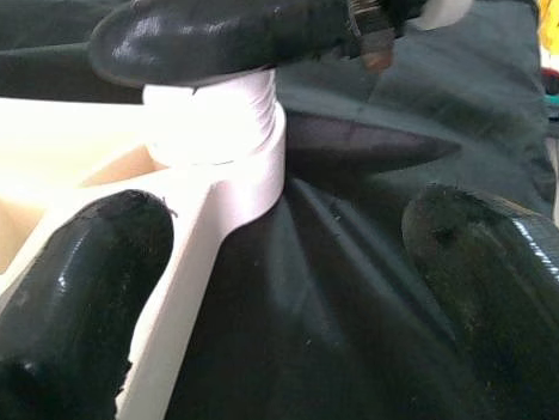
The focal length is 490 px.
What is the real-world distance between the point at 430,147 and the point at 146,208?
0.605ft

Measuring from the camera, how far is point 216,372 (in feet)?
0.552

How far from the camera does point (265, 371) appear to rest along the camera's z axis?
16.7 centimetres

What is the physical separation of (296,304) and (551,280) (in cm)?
12.6

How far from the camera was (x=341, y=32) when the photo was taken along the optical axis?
0.127 m

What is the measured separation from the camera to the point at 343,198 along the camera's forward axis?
0.222 m

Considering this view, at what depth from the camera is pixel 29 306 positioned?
0.060 m

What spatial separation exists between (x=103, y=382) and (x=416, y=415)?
12.1 cm

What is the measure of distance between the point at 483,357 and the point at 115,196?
69 millimetres

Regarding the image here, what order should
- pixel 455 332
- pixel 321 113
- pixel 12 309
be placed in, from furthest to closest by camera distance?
pixel 321 113 > pixel 455 332 > pixel 12 309

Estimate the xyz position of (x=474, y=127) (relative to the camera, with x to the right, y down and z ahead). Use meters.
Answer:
(0.103, -0.044, 0.260)

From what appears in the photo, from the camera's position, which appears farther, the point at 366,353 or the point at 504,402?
the point at 366,353

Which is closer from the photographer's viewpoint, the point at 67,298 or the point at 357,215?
the point at 67,298

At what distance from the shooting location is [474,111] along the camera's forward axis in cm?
26.9

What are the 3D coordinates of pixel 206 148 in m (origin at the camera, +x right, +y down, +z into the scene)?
(-0.028, -0.023, 0.182)

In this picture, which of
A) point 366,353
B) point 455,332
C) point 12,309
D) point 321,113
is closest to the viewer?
point 12,309

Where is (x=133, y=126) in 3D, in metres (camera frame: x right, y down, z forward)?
(-0.062, -0.035, 0.198)

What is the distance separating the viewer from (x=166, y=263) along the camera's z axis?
0.097 metres

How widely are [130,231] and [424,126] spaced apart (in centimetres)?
21.3

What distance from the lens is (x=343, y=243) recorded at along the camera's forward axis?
0.669 feet

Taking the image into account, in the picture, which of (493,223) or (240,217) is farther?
(240,217)

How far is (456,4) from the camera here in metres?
0.132

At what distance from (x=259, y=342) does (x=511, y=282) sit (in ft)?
0.387
